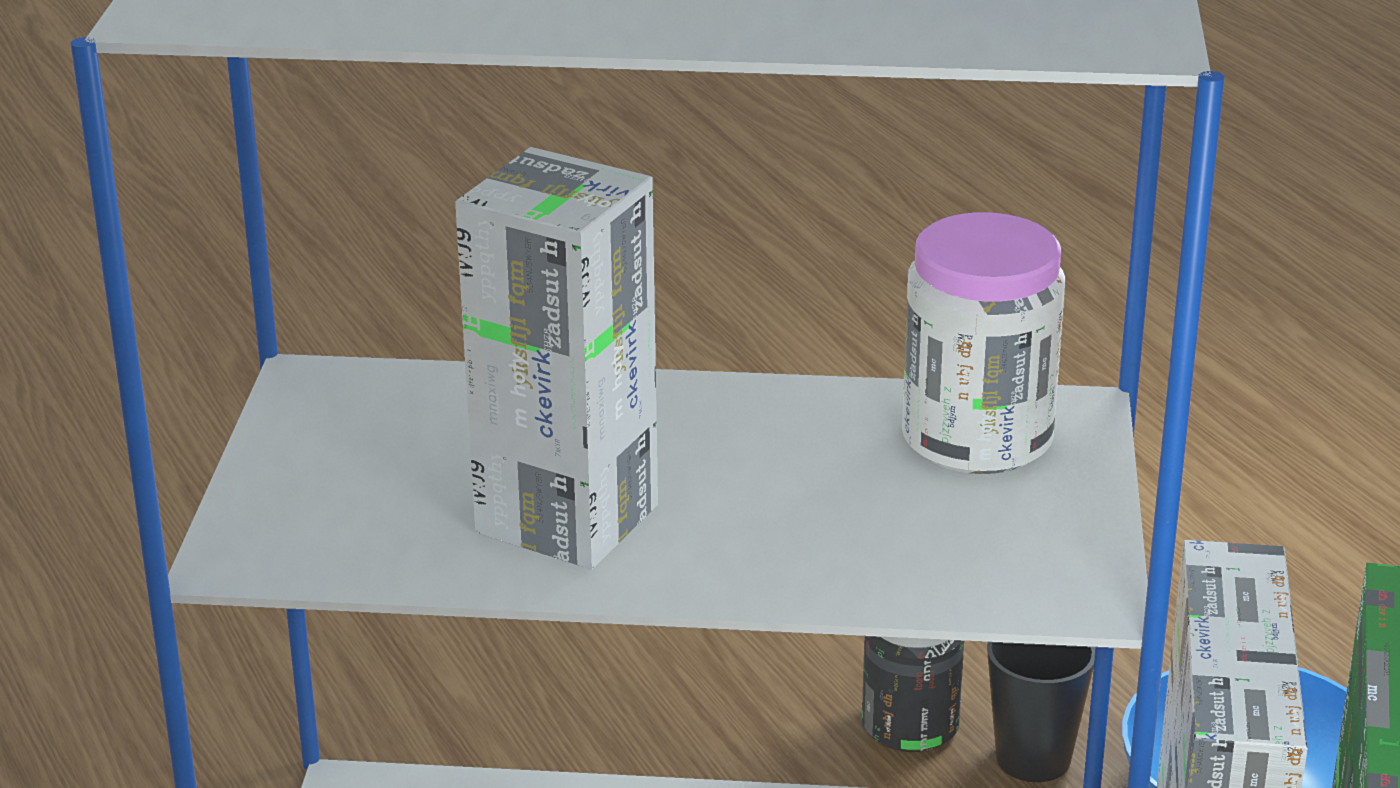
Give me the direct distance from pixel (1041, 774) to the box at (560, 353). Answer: The segment joining pixel (1041, 774) and the box at (560, 353) has a length of 56 centimetres.
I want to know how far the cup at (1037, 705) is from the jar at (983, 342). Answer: The straight-line distance between the cup at (1037, 705) and the jar at (983, 342) is 36 centimetres.
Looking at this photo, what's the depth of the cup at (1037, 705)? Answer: Relative to the camera, the cup at (1037, 705) sits at a depth of 167 centimetres.
